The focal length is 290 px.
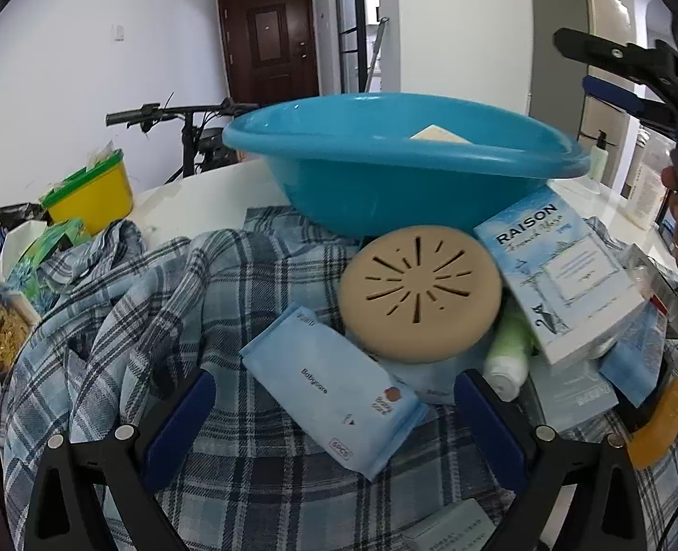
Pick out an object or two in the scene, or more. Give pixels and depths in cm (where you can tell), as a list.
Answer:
- pale blue wipes pack (336,393): 11.1 cm
- RAISON box (557,275): 10.5 cm
- blue basin (383,167)
- tan slotted disc (418,292): 13.2 cm
- plaid cloth (157,308)
- green-white tube (507,365): 10.2 cm

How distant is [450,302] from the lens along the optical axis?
0.122 meters

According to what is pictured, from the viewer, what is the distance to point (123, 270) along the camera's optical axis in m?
0.180

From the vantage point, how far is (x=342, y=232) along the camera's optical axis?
22.4 cm

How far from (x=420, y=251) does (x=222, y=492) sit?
0.158m

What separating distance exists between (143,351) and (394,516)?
0.141m

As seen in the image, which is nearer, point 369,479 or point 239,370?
point 369,479

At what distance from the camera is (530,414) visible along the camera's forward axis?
0.368ft

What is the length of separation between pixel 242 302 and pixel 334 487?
126 millimetres

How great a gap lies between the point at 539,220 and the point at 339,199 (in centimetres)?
12.5

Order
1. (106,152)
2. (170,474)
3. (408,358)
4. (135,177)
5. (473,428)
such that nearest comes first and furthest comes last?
(170,474) < (473,428) < (408,358) < (106,152) < (135,177)

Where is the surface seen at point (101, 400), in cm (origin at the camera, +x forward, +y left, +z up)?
(10.0, 12.1, -6.2)

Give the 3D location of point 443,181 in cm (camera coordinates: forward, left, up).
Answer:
(14.9, -5.9, 5.3)

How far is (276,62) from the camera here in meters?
2.974

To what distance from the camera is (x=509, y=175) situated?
0.118 m

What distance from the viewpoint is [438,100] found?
1.133 ft

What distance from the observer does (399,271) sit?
5.68 inches

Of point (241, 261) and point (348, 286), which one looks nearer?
point (348, 286)
